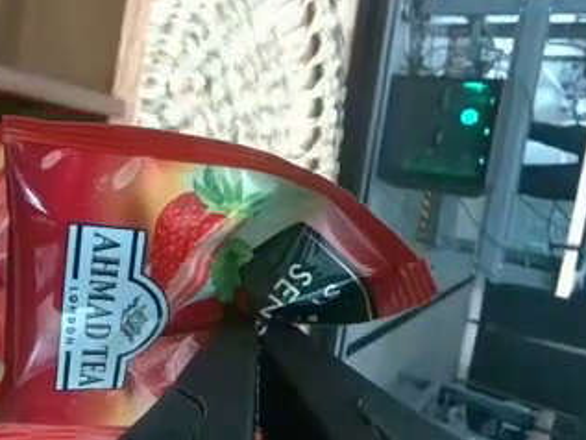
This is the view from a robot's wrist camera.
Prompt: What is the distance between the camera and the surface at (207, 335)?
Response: 4.0 in

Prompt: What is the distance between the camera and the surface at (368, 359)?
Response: 114.2 in

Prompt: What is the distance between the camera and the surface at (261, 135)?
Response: 11.3 in

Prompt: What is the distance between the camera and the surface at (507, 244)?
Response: 107.4 in

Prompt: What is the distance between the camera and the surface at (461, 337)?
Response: 156.1 in

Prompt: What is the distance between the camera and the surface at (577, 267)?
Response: 98.5 in

